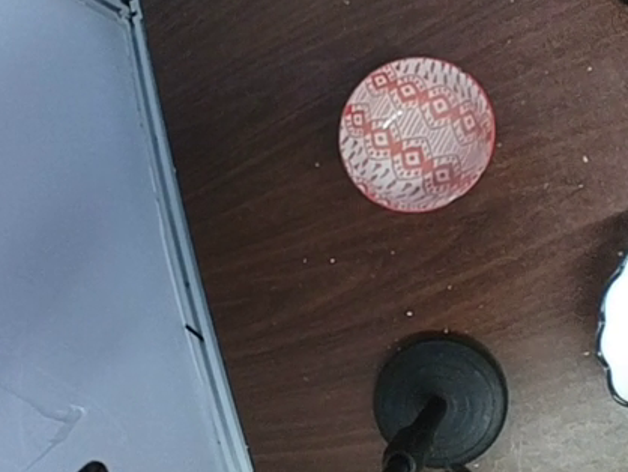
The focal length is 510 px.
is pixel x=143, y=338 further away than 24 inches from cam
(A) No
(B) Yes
(A)
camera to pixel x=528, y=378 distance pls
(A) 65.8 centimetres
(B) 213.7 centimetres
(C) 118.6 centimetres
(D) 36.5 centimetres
(D)
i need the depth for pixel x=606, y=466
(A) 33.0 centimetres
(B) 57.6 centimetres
(A)
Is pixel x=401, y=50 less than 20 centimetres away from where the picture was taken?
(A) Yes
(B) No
(B)
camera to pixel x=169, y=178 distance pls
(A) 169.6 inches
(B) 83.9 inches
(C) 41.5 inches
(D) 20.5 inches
(D)
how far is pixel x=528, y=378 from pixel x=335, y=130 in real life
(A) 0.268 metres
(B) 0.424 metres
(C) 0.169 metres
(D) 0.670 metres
(A)
